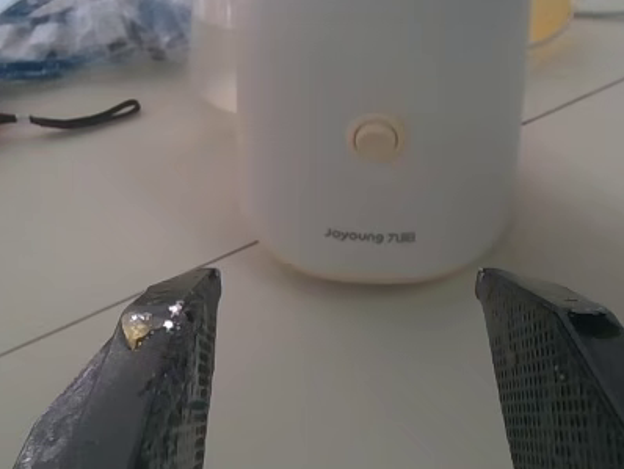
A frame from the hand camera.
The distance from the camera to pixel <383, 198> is 25.6 cm.
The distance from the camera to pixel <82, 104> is 43.6 cm.
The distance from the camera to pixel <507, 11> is 22.8 cm.
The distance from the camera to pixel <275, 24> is 23.1 cm.
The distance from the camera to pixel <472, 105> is 23.7 cm.
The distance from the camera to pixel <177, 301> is 8.1 cm.
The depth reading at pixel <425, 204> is 25.7 cm.
